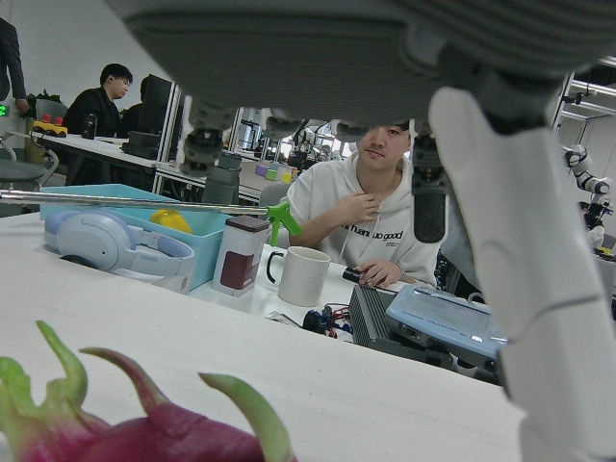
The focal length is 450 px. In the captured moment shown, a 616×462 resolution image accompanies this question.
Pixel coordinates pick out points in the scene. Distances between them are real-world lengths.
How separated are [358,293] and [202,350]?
415 millimetres

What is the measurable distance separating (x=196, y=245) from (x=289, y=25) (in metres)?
0.62

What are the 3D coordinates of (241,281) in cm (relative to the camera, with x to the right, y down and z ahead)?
(-11.7, 8.9, 75.8)

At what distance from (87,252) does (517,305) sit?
1.915 feet

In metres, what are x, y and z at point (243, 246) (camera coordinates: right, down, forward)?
(-0.112, 0.030, 0.749)

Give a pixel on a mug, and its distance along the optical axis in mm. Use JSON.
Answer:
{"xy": [303, 275], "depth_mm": 795}

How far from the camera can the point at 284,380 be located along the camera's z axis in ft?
1.25

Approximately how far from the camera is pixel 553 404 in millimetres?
67

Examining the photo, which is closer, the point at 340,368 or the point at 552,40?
the point at 552,40

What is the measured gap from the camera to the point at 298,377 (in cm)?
39.1

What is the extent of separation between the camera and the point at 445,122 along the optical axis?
0.07 m

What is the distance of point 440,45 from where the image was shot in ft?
0.23

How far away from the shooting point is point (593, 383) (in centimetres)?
6.5

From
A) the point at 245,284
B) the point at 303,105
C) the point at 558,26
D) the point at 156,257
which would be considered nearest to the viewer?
the point at 558,26

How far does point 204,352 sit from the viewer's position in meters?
0.40

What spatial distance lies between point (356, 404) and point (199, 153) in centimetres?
28.0

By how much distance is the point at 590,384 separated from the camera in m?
0.07

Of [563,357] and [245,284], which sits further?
[245,284]
